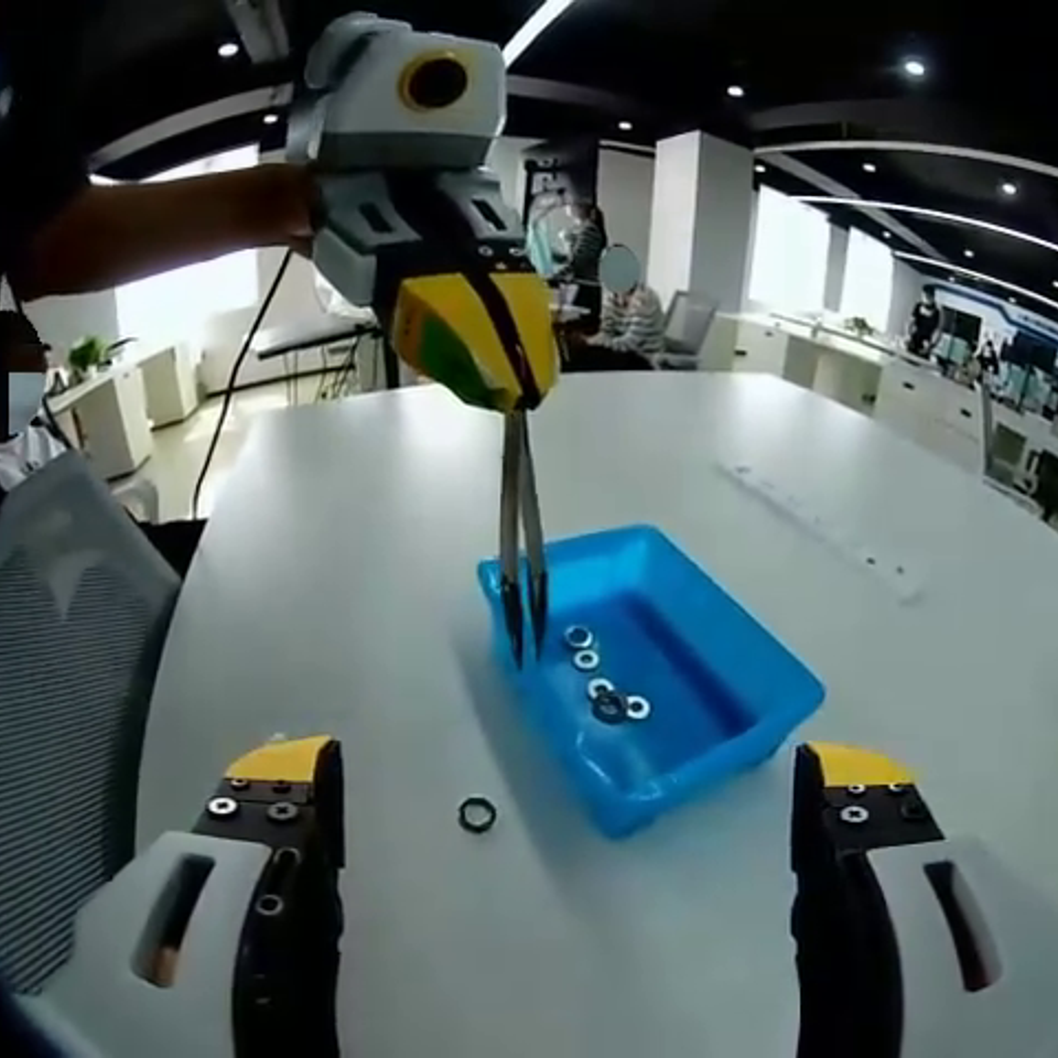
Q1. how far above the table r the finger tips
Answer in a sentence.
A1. The fingertips are 9.1 cm off the table.

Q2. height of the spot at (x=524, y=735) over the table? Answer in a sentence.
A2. Relative to the table, the height of the spot at (x=524, y=735) is 0.0 cm.

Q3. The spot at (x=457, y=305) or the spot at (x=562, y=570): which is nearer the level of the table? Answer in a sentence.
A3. The one that's lower is the spot at (x=562, y=570).

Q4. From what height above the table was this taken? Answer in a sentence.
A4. The camera is 21.0 cm above the table.

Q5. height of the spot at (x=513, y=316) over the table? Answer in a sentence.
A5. The spot at (x=513, y=316) is 19.6 cm above the table.

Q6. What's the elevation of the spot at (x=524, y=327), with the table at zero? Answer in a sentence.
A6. The spot at (x=524, y=327) is 19.3 cm above the table.

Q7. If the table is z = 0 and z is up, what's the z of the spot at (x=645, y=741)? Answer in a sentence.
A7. Relative to the table, the height of the spot at (x=645, y=741) is 0.0 cm.

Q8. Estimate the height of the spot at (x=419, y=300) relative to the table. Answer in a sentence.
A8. Relative to the table, the height of the spot at (x=419, y=300) is 20.2 cm.

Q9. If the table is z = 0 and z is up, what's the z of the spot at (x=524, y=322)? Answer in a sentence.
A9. The spot at (x=524, y=322) is 19.4 cm above the table.

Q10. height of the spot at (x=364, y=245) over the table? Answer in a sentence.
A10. Measured up from the table, the spot at (x=364, y=245) is at 22.1 cm.

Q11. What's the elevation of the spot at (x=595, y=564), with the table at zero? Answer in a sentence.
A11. Measured up from the table, the spot at (x=595, y=564) is at 3.3 cm.

